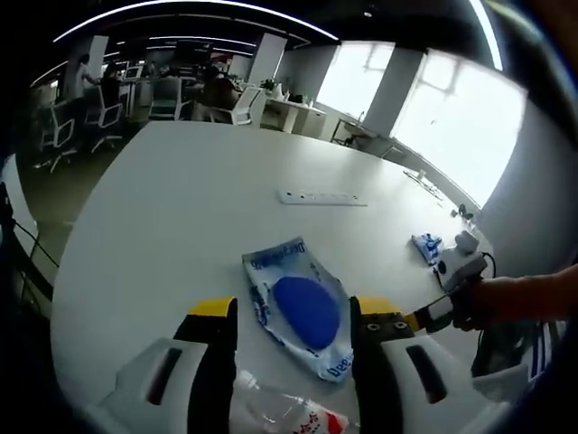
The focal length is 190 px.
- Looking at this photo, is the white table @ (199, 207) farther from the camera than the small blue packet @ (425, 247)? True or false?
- false
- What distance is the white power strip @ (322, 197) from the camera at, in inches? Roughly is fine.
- Roughly 20 inches.
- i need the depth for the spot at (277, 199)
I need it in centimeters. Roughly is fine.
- Its depth is about 42 centimeters.
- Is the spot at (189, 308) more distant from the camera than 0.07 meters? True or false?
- true
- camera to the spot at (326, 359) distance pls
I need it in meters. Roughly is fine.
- Depth: 0.18 meters.
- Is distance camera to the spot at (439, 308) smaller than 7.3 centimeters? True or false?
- false
